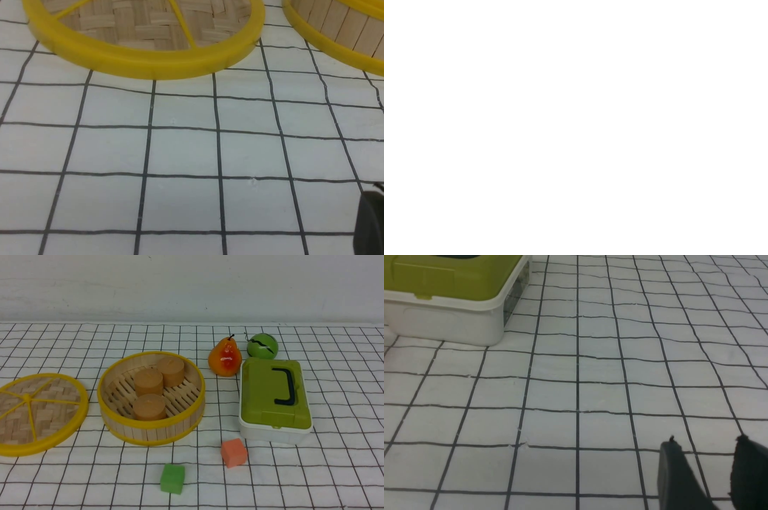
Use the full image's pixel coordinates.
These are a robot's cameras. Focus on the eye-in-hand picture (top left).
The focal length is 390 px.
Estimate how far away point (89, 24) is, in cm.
30.4
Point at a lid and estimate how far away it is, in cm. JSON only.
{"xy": [144, 17], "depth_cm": 31.6}
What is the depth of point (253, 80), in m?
0.326
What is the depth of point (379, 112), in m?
0.326
